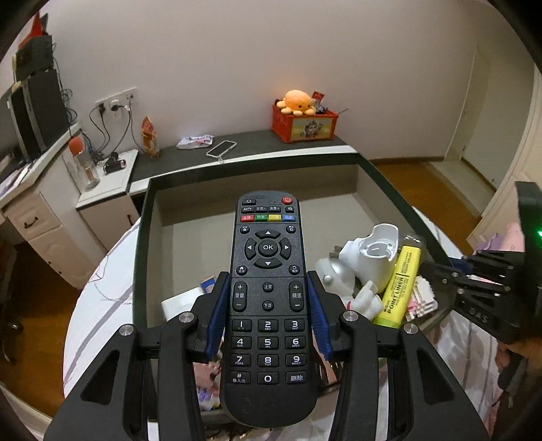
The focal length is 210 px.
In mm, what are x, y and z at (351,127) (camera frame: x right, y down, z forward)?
(641, -722, 1360)

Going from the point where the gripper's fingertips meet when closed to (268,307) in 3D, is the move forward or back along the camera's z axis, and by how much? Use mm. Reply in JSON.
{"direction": "back", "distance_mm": 32}

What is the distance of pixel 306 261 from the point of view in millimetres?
211

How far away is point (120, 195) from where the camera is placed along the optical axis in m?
0.731

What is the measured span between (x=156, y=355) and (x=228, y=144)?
1.079 meters

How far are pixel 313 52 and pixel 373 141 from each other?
95.4 cm

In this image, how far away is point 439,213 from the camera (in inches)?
53.45

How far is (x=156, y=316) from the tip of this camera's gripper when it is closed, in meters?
0.098

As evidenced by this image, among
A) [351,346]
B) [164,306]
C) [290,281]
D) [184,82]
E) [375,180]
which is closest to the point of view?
[351,346]

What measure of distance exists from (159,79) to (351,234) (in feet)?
3.571

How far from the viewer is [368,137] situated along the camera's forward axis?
4.856ft

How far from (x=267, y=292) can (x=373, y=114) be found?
1732 mm

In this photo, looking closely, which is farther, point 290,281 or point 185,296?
point 185,296

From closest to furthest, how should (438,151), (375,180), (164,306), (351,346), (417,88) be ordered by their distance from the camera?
(351,346) < (164,306) < (375,180) < (417,88) < (438,151)

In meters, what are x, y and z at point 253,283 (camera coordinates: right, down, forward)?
(-0.006, 0.032, 0.107)

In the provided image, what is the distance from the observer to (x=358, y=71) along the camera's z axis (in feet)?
3.368

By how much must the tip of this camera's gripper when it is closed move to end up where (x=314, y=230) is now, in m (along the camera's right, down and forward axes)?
(0.057, -0.026, 0.109)

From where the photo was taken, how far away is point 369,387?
0.137ft

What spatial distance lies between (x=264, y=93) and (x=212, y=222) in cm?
106.0

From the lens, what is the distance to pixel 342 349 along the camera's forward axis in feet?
0.207

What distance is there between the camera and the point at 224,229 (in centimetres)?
23.5

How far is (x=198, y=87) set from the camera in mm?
868

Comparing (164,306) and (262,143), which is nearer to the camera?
(164,306)

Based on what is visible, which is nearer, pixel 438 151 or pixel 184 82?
pixel 184 82

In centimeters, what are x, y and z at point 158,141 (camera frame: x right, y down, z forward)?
(-59.7, -45.4, 99.2)

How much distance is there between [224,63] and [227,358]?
115.4cm

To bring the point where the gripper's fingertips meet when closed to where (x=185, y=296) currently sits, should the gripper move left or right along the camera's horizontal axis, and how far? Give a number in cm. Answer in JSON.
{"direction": "left", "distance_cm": 6.6}
